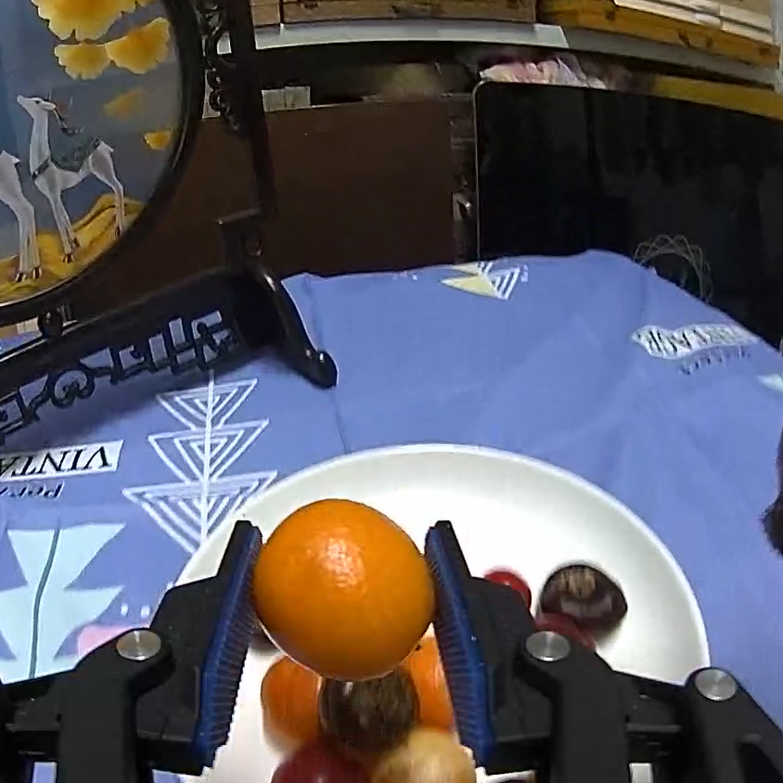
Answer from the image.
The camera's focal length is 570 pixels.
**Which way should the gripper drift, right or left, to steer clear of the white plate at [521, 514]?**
Left

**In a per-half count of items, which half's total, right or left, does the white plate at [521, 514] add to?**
Right

